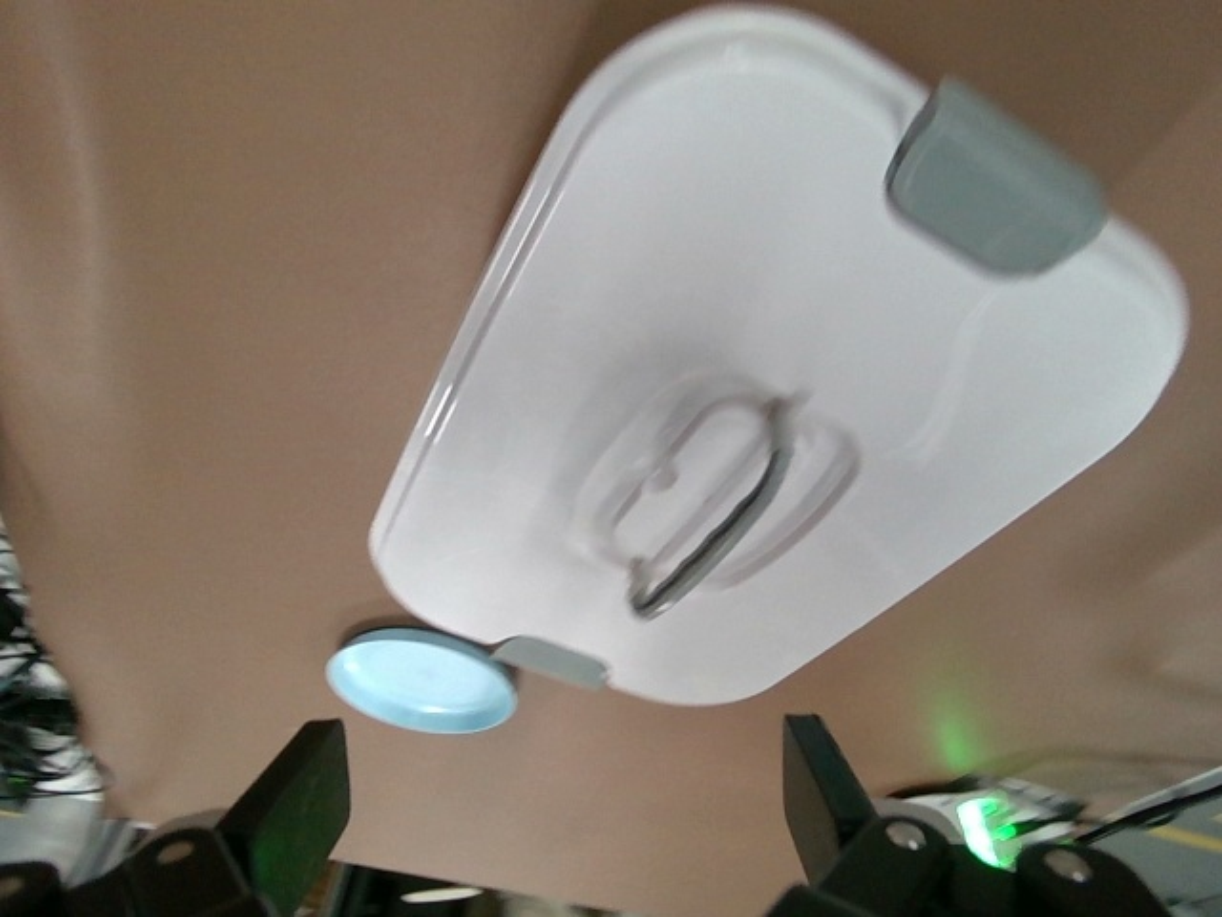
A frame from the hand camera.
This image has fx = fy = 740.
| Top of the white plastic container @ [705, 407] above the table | 7.2 inches |
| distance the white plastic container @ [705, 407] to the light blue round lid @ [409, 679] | 21.8 inches |
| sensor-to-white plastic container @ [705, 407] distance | 11.1 inches |
